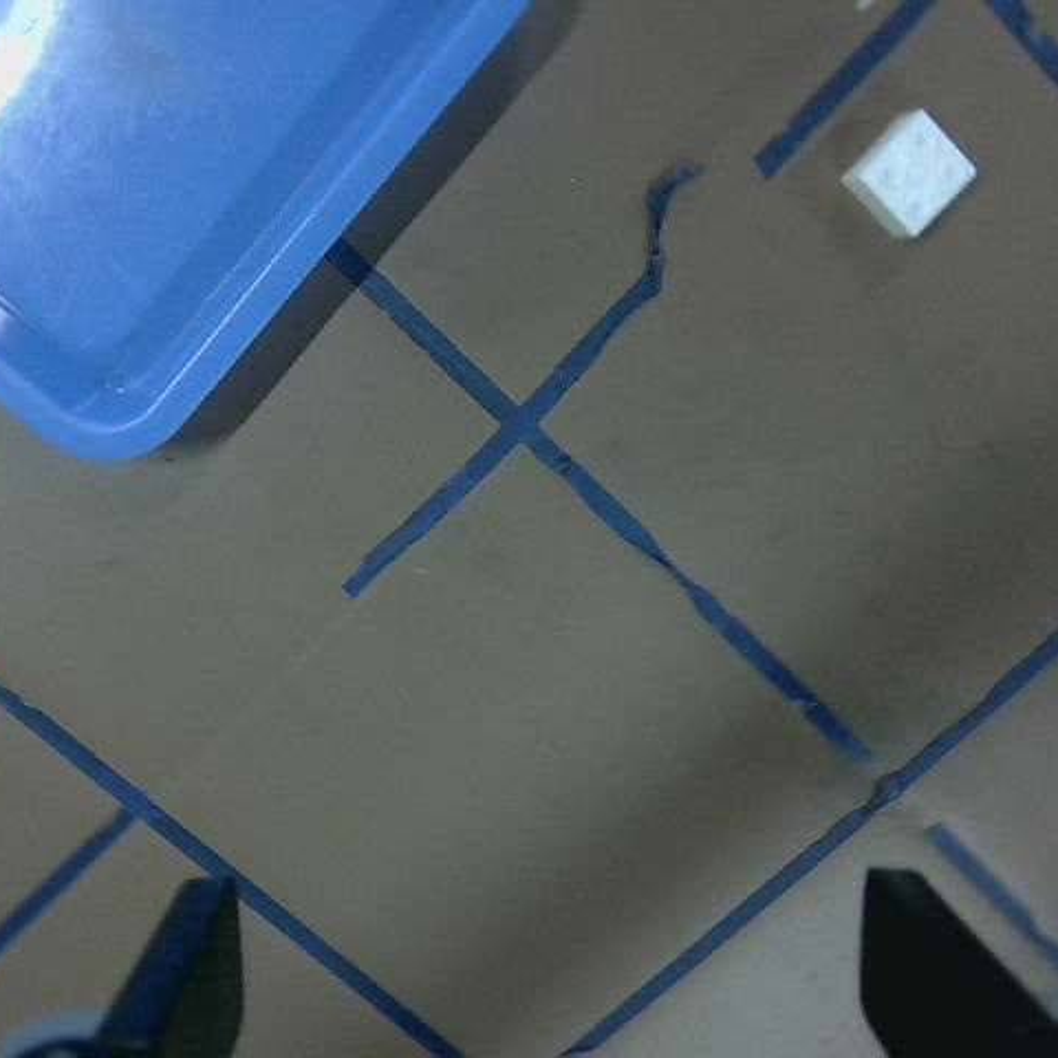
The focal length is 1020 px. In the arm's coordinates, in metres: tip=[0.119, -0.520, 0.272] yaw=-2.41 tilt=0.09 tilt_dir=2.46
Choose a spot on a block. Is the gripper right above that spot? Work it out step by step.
Block: pixel (913, 170)
Spot straight below the gripper: (490, 547)
Offset right in the image ~ 0.157 m
Offset up in the image ~ 0.147 m
Image right, in the arm's axes = (cos(yaw), sin(yaw)) = (cos(-2.41), sin(-2.41)) = (-0.744, -0.668)
Image up, in the arm's axes = (-sin(yaw), cos(yaw)) = (0.668, -0.744)
Move = offset right * image right + offset up * image up = 0.157 * (-0.744, -0.668) + 0.147 * (0.668, -0.744) = (-0.019, -0.214) m
Goal = tip + move = (0.119, -0.520) + (-0.019, -0.214) = (0.100, -0.734) m
Distance to move = sqrt((-0.019)**2 + (-0.214)**2) = 0.215 m
Lined up (within 0.02 m)? 0.215 >= 0.02, so no
